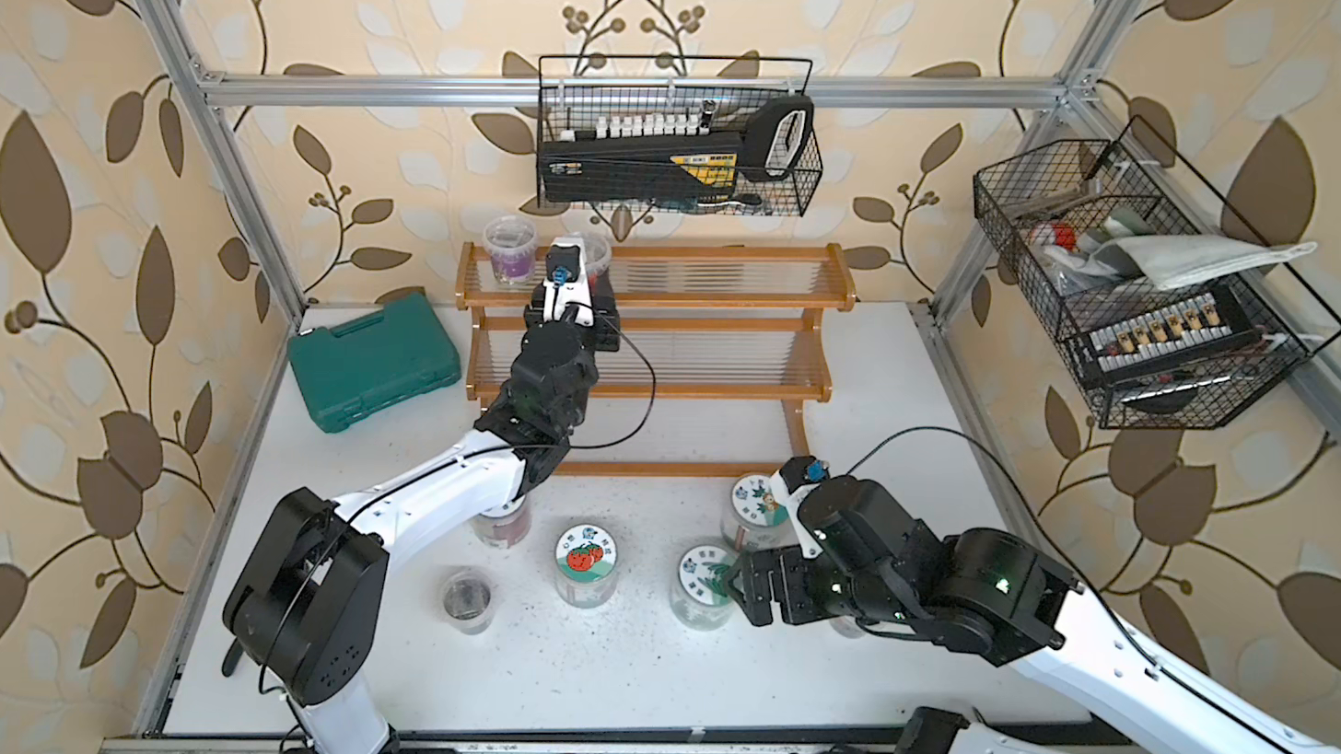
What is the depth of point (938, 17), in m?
0.87
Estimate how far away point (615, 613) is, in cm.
88.1
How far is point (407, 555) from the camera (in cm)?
51.7
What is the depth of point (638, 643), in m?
0.86
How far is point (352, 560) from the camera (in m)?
0.46
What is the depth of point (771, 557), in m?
0.63
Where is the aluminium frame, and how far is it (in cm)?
(204, 98), 93.7 cm
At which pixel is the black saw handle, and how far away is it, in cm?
(768, 114), 84.0 cm
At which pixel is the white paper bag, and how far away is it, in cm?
(1170, 261), 64.9 cm
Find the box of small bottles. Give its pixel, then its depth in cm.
(1207, 326), 66.2 cm
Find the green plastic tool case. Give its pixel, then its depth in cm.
(374, 365), 111.5 cm
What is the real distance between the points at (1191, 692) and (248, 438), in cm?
116.1
